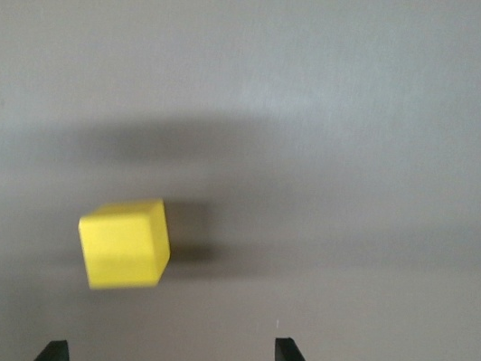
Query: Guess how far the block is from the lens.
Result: Approximately 0.235 m
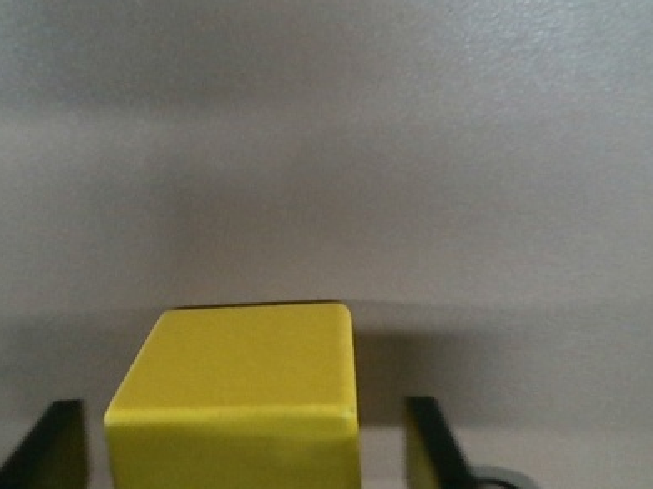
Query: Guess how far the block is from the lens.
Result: Approximately 0.123 m
